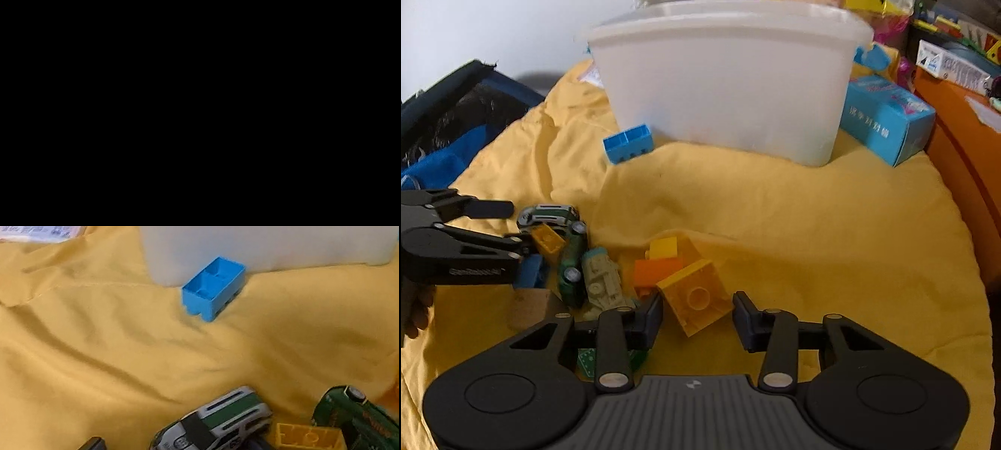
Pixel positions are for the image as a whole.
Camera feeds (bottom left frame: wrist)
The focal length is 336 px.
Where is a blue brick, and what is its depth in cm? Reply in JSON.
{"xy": [213, 288], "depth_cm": 22.4}
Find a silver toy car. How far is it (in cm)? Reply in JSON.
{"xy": [209, 442], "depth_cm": 14.0}
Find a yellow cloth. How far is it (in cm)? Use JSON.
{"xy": [42, 364], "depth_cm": 19.6}
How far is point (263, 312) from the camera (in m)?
0.221
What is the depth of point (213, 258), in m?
0.243
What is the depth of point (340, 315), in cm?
21.3
